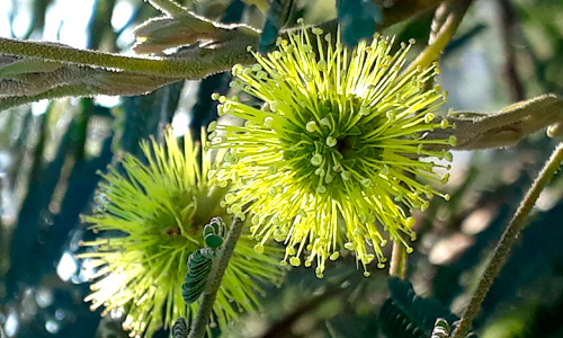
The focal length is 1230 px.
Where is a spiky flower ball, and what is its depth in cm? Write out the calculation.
Pixel: (331, 145)
Edge pixels: (318, 274), (347, 49)
Apparent span = √((347 − 318)² + (274 − 49)²) = 227 px
Real span ≈ 1.2 cm
Depth = focal length × real span ÷ apparent span = 1230 × 1.2 ÷ 227 = 6.5 cm
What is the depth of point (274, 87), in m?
0.064
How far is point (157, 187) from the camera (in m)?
0.076
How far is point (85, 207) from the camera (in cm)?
9.2
